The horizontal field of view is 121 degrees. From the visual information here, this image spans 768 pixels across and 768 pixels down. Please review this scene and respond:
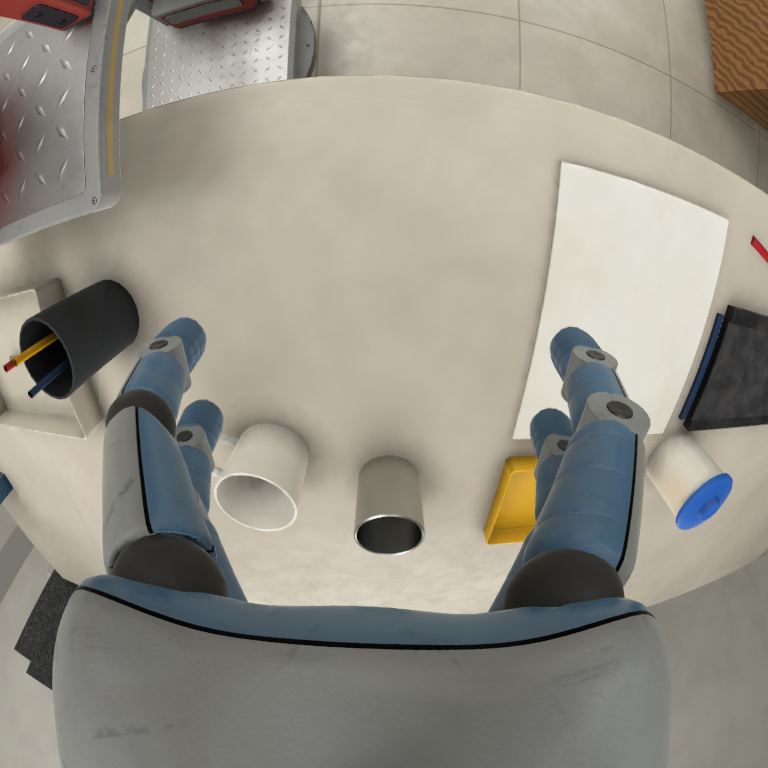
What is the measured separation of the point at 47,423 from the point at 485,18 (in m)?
1.444

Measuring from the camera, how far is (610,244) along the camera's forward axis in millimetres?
302

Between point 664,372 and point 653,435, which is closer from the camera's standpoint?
point 664,372

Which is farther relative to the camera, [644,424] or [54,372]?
[54,372]

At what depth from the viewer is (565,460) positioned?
6.7 centimetres

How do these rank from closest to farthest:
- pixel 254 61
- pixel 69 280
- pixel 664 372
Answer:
pixel 69 280, pixel 664 372, pixel 254 61

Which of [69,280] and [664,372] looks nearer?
[69,280]

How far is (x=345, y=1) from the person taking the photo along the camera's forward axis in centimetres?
63.2

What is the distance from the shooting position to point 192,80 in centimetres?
55.0

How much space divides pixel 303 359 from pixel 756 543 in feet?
5.316

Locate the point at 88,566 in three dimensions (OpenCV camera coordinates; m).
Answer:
(-0.845, 0.522, 0.698)

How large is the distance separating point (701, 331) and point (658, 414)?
0.133 metres

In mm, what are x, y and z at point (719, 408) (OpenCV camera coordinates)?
(521, 38, 392)

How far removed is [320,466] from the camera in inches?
17.90

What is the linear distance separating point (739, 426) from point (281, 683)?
74.1 cm

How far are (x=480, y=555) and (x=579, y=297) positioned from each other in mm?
451

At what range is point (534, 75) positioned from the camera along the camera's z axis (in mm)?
743

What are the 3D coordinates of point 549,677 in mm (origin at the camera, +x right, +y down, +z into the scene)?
(16, 28, 24)

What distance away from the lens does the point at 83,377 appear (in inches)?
10.60

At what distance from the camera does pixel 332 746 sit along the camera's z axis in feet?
0.059

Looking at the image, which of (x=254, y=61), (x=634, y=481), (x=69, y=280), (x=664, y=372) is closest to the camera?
(x=634, y=481)

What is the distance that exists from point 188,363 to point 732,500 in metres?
1.048

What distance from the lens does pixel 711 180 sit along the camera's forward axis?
25.2cm
